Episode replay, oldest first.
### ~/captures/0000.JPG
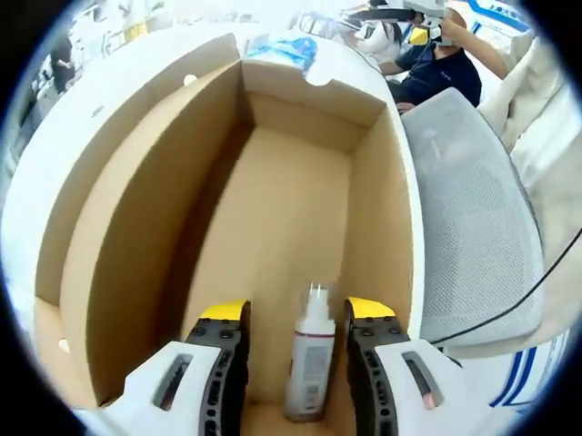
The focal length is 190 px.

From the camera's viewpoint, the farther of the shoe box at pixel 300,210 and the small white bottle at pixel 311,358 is the shoe box.
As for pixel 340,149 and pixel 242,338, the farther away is pixel 340,149.
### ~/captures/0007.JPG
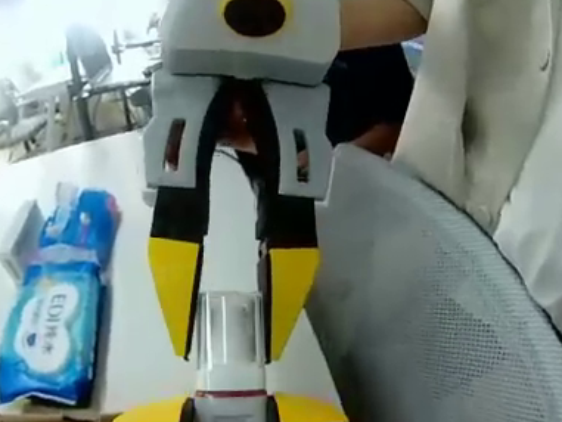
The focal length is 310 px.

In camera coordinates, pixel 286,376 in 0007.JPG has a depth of 10.3in.
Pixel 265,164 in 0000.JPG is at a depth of 7.7in.
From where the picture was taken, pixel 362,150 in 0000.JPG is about 7.7in away.
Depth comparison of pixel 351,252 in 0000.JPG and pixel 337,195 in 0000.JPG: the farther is pixel 337,195 in 0000.JPG.
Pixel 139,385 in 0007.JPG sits 9.3in from the camera.
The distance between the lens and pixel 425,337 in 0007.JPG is 9.4in.
